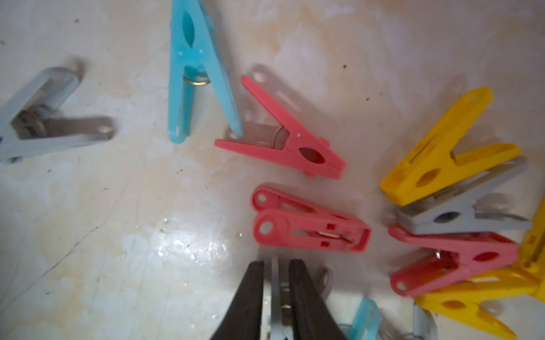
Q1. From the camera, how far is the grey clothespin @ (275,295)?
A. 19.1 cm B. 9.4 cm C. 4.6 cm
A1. B

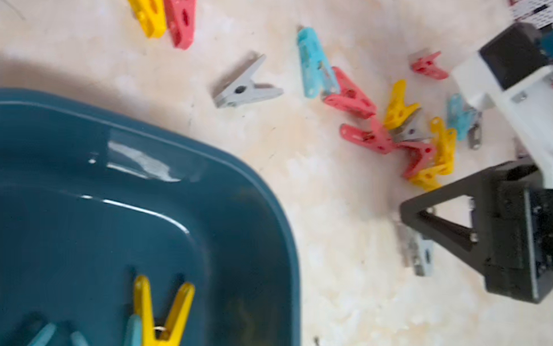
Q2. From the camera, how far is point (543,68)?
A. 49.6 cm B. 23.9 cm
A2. B

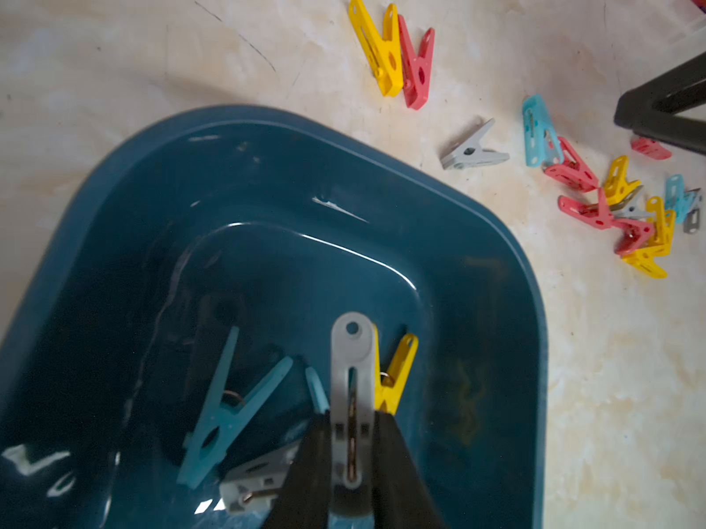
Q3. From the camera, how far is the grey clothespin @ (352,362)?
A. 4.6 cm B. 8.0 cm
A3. B

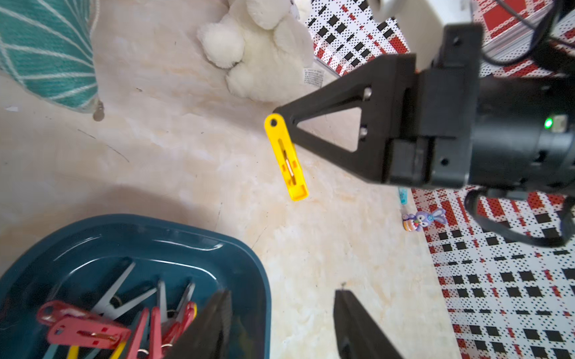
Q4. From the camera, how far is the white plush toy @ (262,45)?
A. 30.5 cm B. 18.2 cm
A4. A

